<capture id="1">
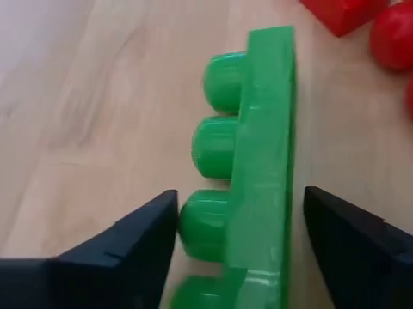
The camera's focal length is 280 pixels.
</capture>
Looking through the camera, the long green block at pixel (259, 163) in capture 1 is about 3.5 inches away.
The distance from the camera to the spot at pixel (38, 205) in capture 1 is 5.6 inches.
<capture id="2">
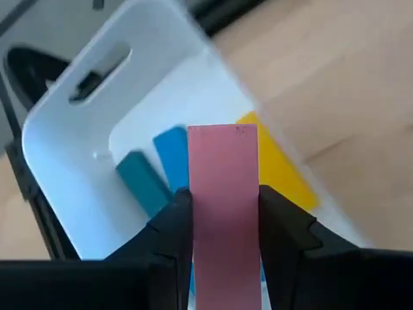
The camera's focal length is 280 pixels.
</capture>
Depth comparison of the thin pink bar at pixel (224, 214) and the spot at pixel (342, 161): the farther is the spot at pixel (342, 161).
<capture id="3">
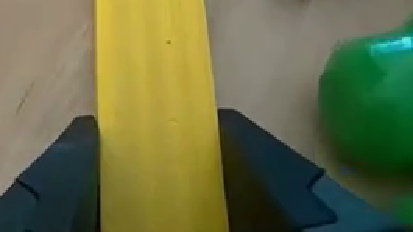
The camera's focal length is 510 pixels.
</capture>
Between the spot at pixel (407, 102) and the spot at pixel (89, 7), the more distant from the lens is the spot at pixel (89, 7).
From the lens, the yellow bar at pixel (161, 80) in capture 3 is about 4.0 inches away.
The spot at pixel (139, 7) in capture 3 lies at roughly 4.2 inches from the camera.
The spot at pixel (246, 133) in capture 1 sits 3.7 inches from the camera.
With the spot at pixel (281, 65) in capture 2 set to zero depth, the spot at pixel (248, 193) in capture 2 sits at -4.1 inches.
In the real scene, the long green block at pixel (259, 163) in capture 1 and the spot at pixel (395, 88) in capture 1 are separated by 3.4 inches, point to point.
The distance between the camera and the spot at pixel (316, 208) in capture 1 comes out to 3.6 inches.
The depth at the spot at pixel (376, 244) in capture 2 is 7.4 inches.
